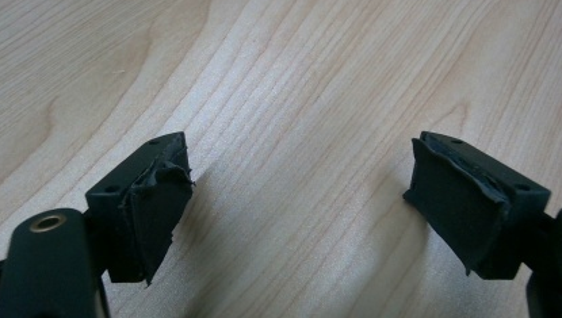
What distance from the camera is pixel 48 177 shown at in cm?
10.1

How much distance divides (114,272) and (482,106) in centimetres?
13.7

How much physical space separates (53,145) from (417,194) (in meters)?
0.129

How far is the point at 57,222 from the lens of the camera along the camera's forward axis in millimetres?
63

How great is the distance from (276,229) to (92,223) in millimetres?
51

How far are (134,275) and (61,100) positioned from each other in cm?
8.6

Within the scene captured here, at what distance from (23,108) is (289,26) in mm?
113

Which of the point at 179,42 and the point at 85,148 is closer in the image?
the point at 85,148

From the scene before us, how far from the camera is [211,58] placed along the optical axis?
12.4 cm

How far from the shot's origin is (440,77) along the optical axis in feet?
0.399

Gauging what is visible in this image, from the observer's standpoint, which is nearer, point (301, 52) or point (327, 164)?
point (327, 164)

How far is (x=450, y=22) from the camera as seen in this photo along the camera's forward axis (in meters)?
0.135

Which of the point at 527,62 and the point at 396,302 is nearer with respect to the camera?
the point at 396,302

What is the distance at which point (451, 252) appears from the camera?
0.303ft

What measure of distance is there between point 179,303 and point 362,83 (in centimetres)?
10.3

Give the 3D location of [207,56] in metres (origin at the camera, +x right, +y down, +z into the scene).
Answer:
(-0.031, -0.044, 0.125)

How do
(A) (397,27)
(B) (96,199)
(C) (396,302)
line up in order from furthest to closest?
(A) (397,27)
(C) (396,302)
(B) (96,199)

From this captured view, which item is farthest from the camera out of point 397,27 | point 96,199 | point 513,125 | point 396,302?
point 397,27

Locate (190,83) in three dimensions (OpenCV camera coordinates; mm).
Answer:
(-37, -31, 119)

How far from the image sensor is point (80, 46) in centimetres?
12.6

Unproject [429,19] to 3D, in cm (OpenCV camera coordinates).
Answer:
(7.0, -6.5, 13.6)

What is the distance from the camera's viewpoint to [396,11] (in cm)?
13.8

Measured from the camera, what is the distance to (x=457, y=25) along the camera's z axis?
0.135 metres
